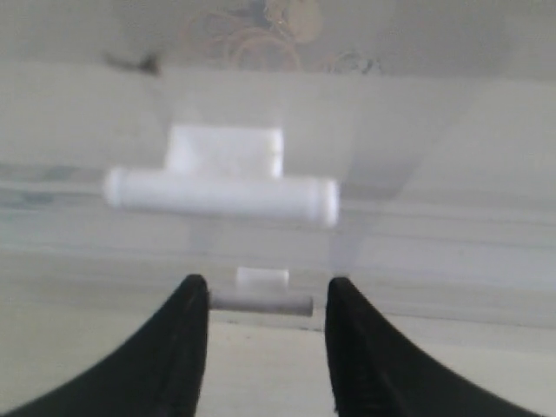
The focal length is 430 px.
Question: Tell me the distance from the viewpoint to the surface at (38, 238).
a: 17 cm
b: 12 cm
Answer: a

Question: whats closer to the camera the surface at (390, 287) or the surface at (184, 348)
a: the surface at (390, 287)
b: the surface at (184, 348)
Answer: b

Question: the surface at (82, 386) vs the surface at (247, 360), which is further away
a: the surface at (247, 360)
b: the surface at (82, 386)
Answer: a

